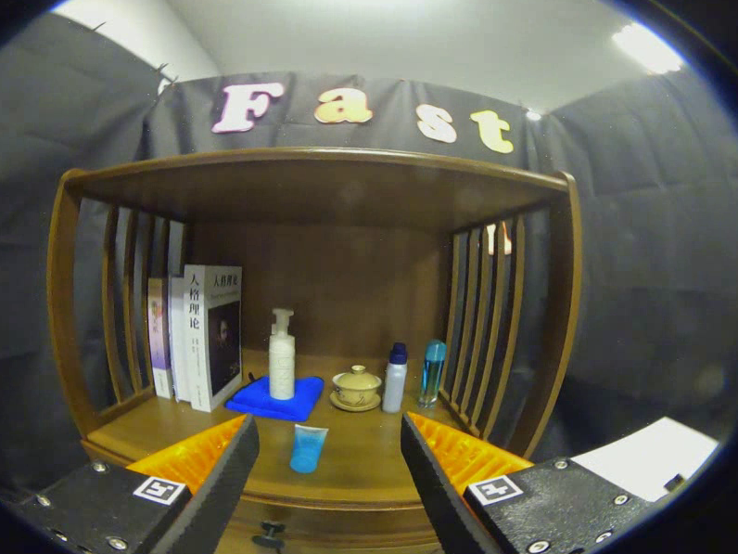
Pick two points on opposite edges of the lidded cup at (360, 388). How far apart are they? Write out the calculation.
Real size ≈ 7.5 cm
Opposite edges: (333, 387), (380, 390)
Apparent size = √((380 - 333)² + (390 - 387)²) = 47 px
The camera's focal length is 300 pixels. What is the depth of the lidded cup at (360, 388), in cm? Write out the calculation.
Distance from the camera = focal length · real size / apparent size = 300 · 7.5 / 47 = 47.9 cm
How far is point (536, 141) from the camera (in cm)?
76.1
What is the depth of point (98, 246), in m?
0.77
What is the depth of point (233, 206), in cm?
41.5
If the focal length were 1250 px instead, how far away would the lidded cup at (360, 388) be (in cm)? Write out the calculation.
Distance from the camera = focal length · real size / apparent size = 1250 · 7.5 / 47 = 199.5 cm
